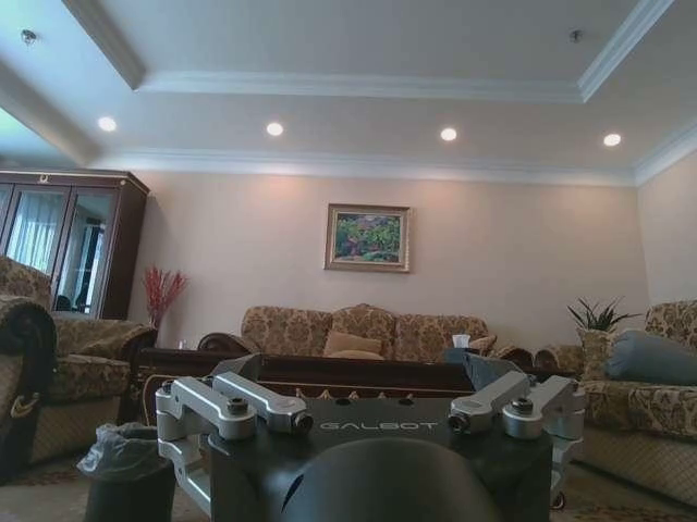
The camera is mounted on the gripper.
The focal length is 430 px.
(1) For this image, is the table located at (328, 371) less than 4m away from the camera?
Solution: yes
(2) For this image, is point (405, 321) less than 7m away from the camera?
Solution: yes
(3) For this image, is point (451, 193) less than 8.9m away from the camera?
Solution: yes
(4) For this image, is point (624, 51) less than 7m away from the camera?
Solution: yes
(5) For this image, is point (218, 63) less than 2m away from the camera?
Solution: no
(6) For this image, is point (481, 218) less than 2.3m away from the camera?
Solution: no
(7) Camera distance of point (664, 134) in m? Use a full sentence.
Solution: From where the picture was taken, point (664, 134) is about 3.6m away.
